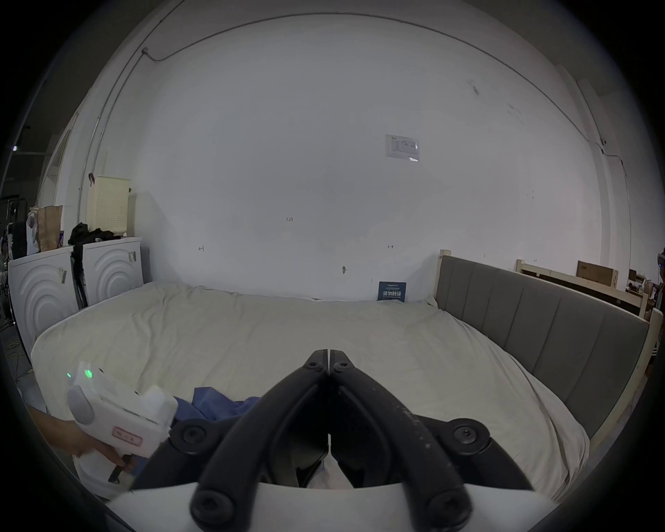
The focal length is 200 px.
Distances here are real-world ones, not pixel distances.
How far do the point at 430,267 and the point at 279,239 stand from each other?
958 millimetres

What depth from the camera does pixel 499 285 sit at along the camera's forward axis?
1.806 ft

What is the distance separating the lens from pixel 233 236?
3.751 feet

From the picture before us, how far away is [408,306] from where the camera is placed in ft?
3.397

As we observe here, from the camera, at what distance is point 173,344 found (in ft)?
1.595

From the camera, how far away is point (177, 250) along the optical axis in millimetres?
1162

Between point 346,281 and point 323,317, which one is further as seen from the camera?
point 346,281

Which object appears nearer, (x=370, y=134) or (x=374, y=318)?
(x=374, y=318)

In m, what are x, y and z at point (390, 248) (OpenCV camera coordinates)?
(0.345, -0.110, 1.147)

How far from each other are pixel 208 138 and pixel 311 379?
161.8 cm

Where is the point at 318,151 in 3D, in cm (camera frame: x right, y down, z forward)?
(-8.4, -69.2, 105.6)

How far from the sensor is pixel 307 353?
0.583m

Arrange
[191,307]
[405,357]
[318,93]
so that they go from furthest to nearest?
1. [318,93]
2. [191,307]
3. [405,357]

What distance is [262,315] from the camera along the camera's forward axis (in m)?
0.845

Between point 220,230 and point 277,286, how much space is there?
53.5 centimetres

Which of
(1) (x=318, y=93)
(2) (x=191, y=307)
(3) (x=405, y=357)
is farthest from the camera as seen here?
(1) (x=318, y=93)

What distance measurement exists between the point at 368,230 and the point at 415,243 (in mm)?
310

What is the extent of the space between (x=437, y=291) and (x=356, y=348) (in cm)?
69.7

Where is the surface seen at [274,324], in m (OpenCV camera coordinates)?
(-0.241, 0.237, 0.770)

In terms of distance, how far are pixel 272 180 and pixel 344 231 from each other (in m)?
0.539

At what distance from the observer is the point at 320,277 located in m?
1.176

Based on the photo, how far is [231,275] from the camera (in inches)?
46.43

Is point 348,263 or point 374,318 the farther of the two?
point 348,263
